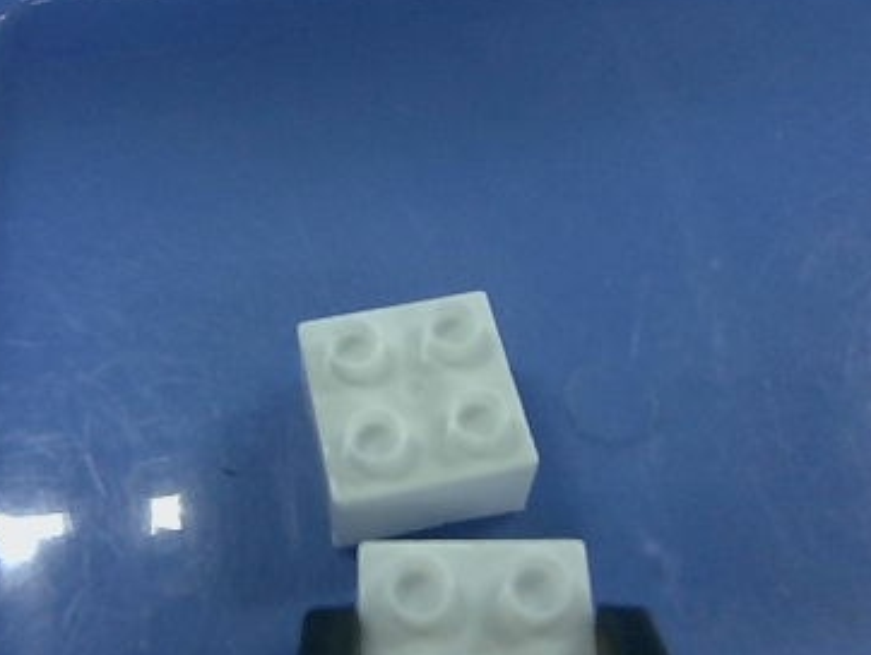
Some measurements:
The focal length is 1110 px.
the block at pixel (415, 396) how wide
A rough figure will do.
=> 0.03 m
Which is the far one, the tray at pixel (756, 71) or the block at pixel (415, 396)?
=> the tray
